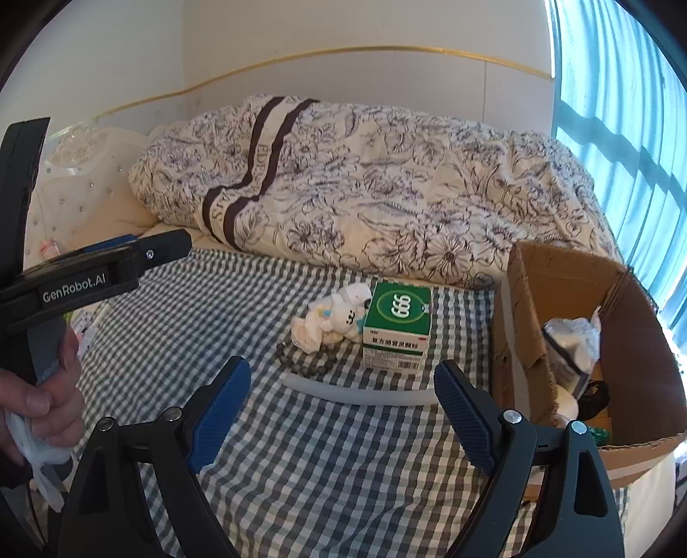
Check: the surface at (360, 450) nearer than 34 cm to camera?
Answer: Yes.
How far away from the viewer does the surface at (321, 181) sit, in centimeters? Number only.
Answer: 65.1
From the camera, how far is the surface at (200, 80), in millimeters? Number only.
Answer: 1078
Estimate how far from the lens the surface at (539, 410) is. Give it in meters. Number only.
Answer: 0.142
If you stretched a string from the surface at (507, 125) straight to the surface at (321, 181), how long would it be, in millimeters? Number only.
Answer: 888
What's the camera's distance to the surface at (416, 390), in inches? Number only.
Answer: 11.9
